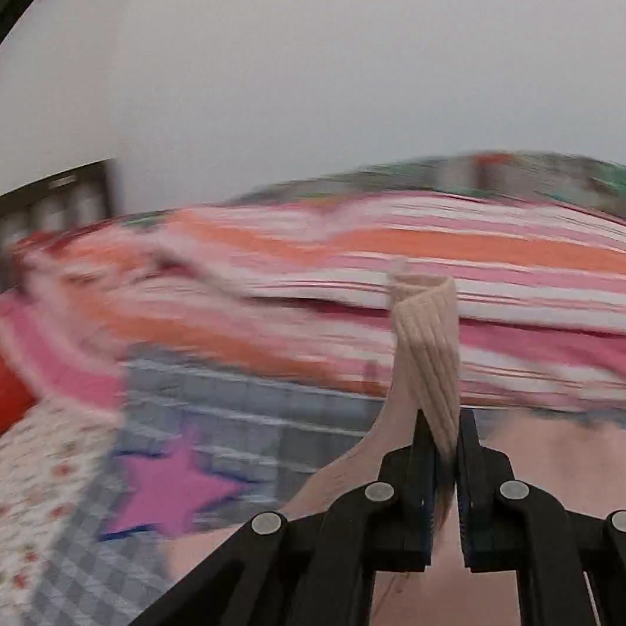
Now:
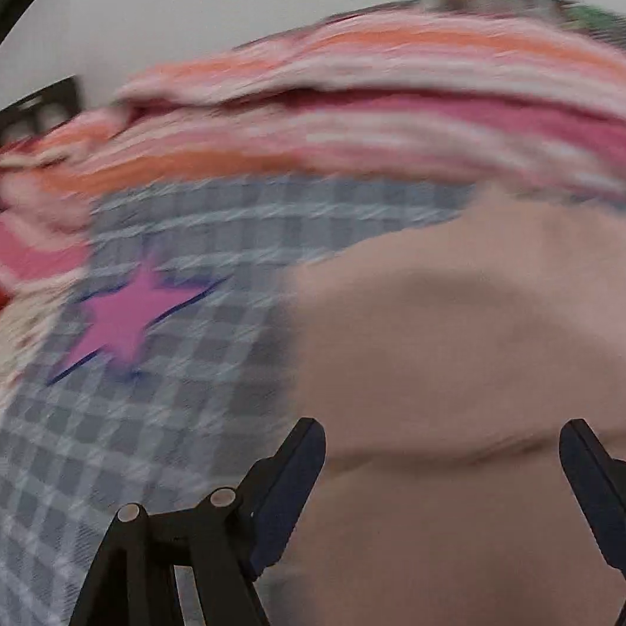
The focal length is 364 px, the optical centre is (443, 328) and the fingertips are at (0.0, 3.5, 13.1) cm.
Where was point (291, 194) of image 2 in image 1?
[324, 409]
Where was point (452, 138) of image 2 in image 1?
[474, 364]
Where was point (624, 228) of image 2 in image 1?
out of view
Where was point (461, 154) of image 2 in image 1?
[482, 378]
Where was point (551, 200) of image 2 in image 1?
[564, 420]
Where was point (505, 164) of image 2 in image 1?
[523, 386]
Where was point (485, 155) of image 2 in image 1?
[505, 379]
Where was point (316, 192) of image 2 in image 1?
[347, 412]
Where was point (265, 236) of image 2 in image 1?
[301, 448]
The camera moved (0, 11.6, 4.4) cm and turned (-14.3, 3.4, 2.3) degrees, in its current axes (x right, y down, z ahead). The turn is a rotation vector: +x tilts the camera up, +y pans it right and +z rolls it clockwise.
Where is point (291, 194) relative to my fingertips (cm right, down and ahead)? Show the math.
Match in image 1: (324, 409)
Lens distortion: too large to triangulate
Estimated depth ≈ 27.4 cm
Right of the camera ≈ -12.8 cm
Down from the camera ≈ -11.4 cm
Offset = (right, down, depth) - fingertips = (-12.8, -11.4, 27.4) - (0.0, 3.5, 13.1) = (-12.8, -14.9, 14.3) cm
Between the fingers? no
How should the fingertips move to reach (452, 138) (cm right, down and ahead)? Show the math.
Match in image 1: (474, 364)
Lens distortion: too large to triangulate
Estimated depth ≈ 28.7 cm
Right of the camera ≈ 0.8 cm
Down from the camera ≈ -16.6 cm
Offset = (right, down, depth) - fingertips = (0.8, -16.6, 28.7) - (0.0, 3.5, 13.1) = (0.8, -20.1, 15.6) cm
Between the fingers? no
